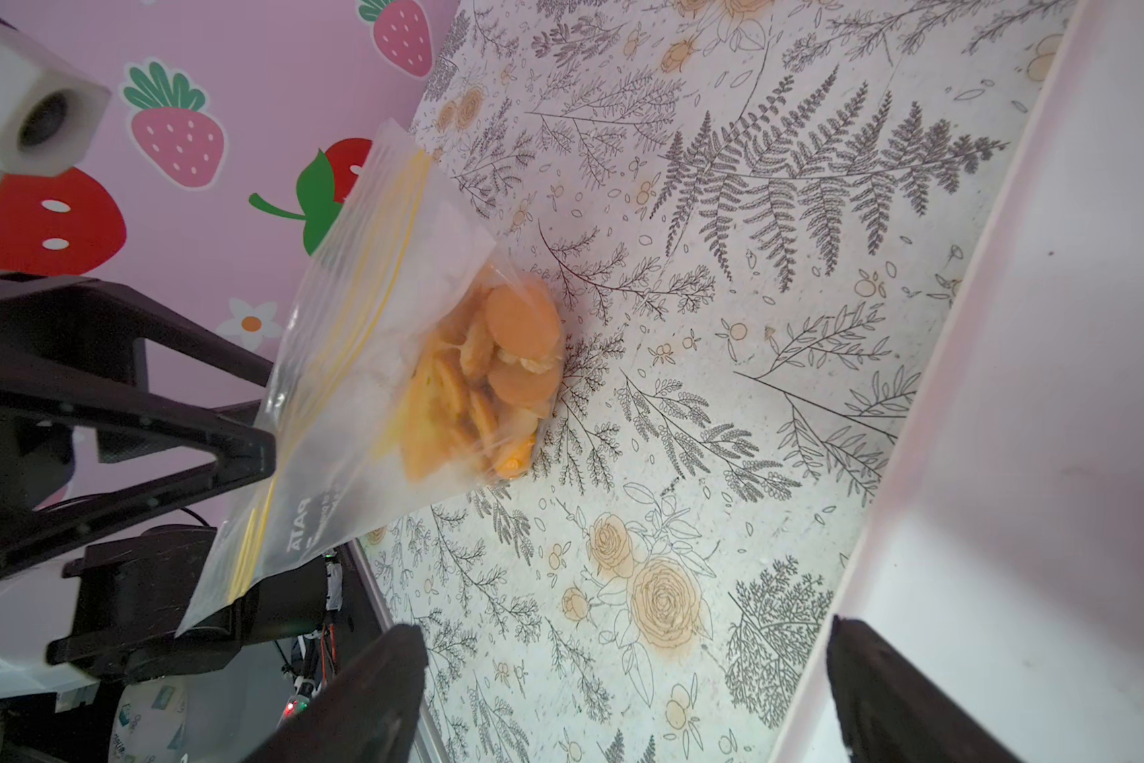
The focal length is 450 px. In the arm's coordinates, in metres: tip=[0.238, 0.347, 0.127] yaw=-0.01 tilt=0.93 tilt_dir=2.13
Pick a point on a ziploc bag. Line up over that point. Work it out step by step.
Ziploc bag: at (438, 398)
Spot straight below the gripper: (793, 598)
Error right in the picture ≈ -0.148 m
Error up in the picture ≈ 0.085 m
Picture right, in the arm's axes = (cos(yaw), sin(yaw)) = (cos(-0.01), sin(-0.01)) = (1.000, -0.010)
Picture up, in the arm's axes = (-sin(yaw), cos(yaw)) = (0.010, 1.000)
Move = error right × picture right + error up × picture up = -0.148 × (1.000, -0.010) + 0.085 × (0.010, 1.000) = (-0.147, 0.086) m
Goal = tip + move = (0.238, 0.347) + (-0.147, 0.086) = (0.091, 0.433) m
Distance to move = √((-0.147)² + 0.086²) = 0.170 m
Lined up to begin with (within 0.02 m)? 0.170 ≥ 0.02, so no
